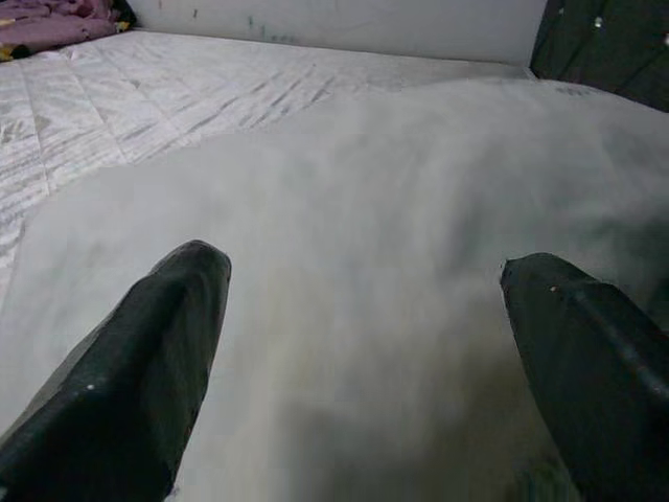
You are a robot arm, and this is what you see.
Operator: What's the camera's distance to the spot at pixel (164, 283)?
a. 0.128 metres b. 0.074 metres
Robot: b
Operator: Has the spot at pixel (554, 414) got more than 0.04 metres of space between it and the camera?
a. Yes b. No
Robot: a
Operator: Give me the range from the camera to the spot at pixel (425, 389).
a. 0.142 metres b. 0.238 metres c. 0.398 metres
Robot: a
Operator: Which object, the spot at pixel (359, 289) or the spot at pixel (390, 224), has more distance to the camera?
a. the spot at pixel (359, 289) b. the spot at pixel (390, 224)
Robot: b
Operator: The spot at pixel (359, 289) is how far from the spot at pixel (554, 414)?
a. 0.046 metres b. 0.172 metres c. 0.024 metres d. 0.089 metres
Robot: d
